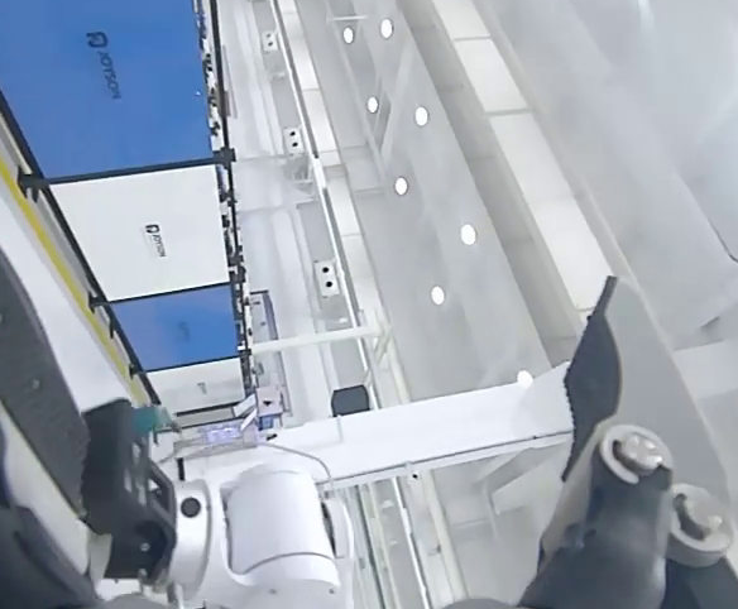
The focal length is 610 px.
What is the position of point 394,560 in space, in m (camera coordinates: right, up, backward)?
(0.330, -3.344, -8.210)

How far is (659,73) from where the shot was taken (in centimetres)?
558.8

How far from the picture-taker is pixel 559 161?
6.882 metres

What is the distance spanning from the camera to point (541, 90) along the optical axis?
22.614 ft

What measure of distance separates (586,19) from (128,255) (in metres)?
5.190

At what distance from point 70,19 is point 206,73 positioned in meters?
0.651

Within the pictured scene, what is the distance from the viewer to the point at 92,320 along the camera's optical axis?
4.145 m

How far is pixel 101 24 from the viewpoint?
2.352 meters

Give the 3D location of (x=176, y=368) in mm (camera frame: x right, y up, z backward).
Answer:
(-1729, -580, -5372)

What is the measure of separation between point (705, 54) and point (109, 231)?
4.989m

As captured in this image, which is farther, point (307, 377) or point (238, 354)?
point (307, 377)

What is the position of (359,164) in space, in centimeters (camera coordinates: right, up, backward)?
(-12.3, 201.7, -862.4)

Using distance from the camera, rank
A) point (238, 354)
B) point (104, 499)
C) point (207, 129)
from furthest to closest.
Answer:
point (238, 354) → point (207, 129) → point (104, 499)

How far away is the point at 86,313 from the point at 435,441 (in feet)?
13.902

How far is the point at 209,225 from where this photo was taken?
3752 millimetres

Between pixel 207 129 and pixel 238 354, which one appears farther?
pixel 238 354

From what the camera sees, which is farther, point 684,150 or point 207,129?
point 684,150

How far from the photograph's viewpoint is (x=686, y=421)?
0.316 ft

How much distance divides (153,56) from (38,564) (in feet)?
9.520

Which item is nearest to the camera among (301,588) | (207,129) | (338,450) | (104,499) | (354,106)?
(104,499)

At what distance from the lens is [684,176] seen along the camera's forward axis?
5.681 m

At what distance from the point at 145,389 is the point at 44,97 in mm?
3584

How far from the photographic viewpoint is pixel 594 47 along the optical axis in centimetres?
612.5
